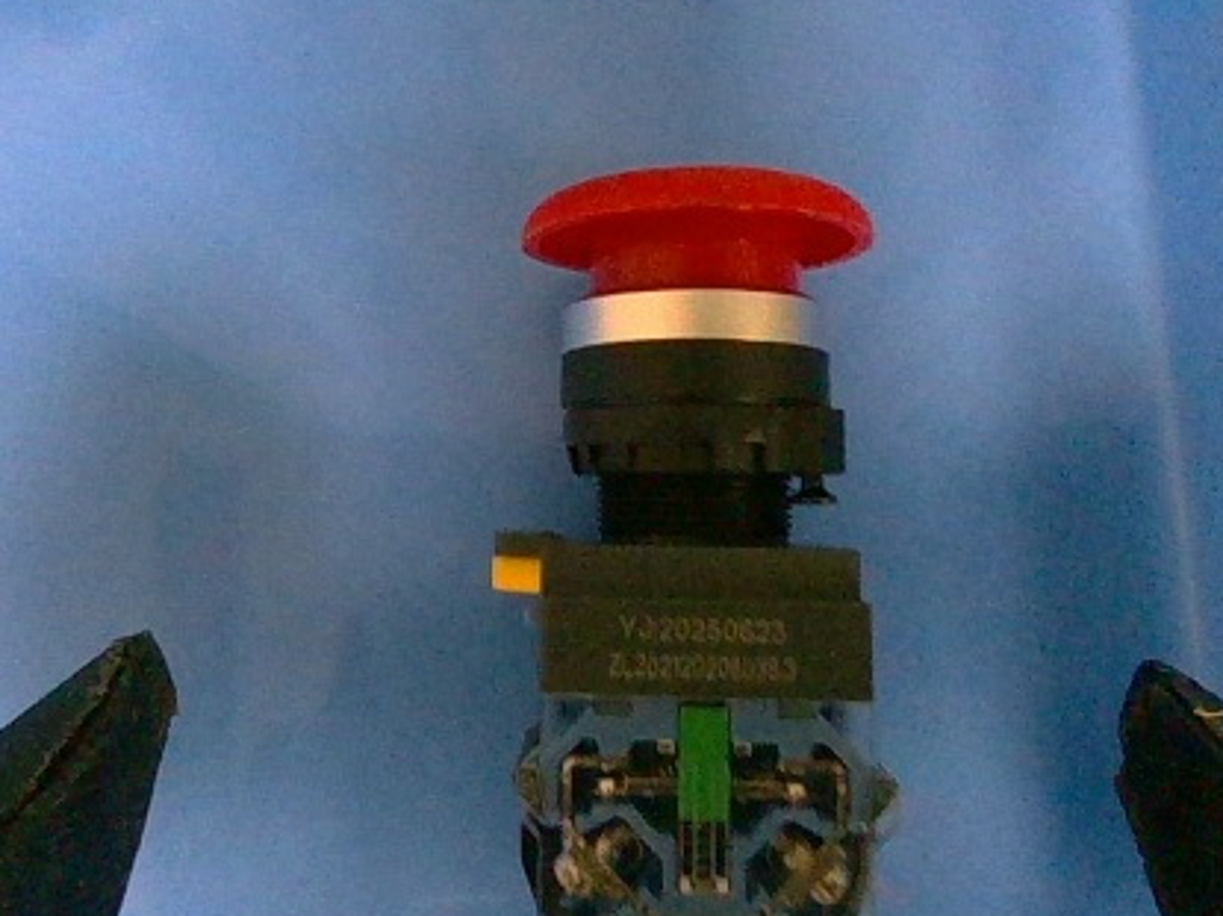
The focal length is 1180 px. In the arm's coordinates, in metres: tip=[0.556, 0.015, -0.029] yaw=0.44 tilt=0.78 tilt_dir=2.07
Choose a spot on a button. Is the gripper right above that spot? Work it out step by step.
Button: pixel (702, 564)
Where the gripper would land: (618, 653)
Offset right in the image ≈ 0.008 m
Offset up in the image ≈ 0.008 m
Image right, in the arm's axes = (cos(yaw), sin(yaw)) = (cos(0.44), sin(0.44)) = (0.905, 0.426)
Image up, in the arm's axes = (-sin(yaw), cos(yaw)) = (-0.426, 0.905)
Move = offset right × image right + offset up × image up = 0.008 × (0.905, 0.426) + 0.008 × (-0.426, 0.905) = (0.004, 0.011) m
Goal = tip + move = (0.556, 0.015) + (0.004, 0.011) = (0.560, 0.026) m
Distance to move = √(0.004² + 0.011²) = 0.012 m
Lined up (within 0.02 m)? 0.012 < 0.02, so yes
